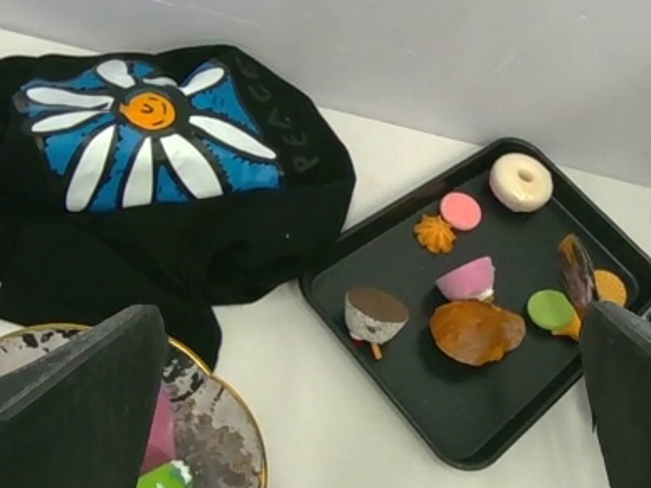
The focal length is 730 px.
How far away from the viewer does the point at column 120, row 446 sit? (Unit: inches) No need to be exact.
~5 in.
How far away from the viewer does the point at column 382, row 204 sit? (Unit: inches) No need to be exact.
~29 in.
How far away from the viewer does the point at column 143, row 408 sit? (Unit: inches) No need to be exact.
~5 in.
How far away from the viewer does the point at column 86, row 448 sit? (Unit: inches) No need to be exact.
~4 in.
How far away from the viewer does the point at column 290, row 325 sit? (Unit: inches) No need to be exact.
~25 in.
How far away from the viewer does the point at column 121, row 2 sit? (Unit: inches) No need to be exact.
~28 in.
